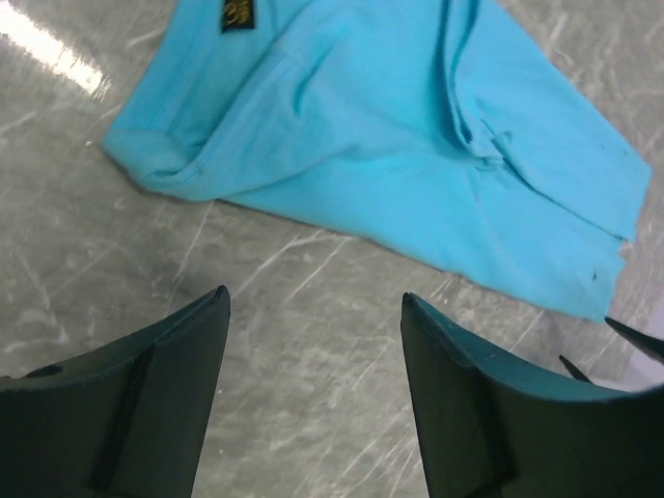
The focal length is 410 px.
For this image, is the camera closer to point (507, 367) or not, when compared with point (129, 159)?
yes

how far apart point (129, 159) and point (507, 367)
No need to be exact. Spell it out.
seven inches

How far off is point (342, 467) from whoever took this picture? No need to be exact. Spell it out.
thirteen inches

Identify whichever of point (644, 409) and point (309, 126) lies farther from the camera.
point (309, 126)

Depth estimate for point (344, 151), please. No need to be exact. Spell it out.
ten inches

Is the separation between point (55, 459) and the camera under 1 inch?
no

